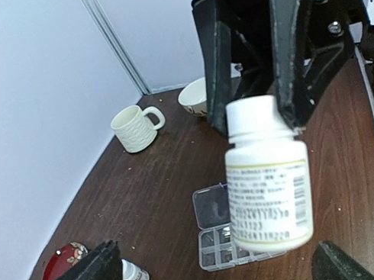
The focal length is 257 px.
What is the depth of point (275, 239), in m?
0.084
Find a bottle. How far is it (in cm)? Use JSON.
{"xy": [268, 186], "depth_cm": 8.6}
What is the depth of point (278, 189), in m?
0.085
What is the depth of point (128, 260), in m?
0.400
